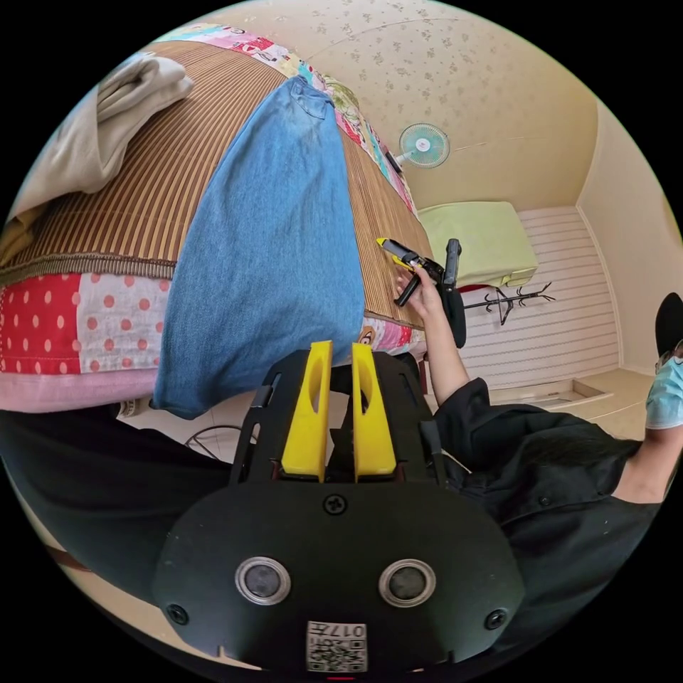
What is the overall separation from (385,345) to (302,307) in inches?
11.72

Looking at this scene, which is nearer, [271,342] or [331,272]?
[271,342]

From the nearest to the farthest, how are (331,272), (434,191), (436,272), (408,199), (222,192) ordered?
1. (222,192)
2. (331,272)
3. (436,272)
4. (408,199)
5. (434,191)

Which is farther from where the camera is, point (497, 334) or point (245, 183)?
point (497, 334)

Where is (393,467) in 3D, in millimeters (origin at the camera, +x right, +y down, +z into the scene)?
(17, 41, 61)

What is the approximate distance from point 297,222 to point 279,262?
0.086 meters

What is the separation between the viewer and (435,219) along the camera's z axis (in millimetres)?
1719

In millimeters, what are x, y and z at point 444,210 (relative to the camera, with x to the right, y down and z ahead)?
(1046, -1442, 1650)

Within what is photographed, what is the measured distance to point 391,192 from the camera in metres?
0.773

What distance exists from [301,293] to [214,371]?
125mm

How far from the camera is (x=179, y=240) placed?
0.121m

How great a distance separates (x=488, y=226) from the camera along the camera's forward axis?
1485 mm

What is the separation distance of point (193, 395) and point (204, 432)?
680mm

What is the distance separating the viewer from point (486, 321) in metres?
1.949

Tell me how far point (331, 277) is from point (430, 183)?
196.5 centimetres

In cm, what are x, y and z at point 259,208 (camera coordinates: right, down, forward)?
(-9.5, -15.8, 18.1)

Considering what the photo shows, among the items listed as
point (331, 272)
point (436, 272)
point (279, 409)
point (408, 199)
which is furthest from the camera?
point (408, 199)

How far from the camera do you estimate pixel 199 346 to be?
14.3cm

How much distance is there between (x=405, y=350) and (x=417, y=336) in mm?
85

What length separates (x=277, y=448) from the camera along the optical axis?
6.5 cm

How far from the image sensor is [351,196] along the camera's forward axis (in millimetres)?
429

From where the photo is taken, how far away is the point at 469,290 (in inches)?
77.49
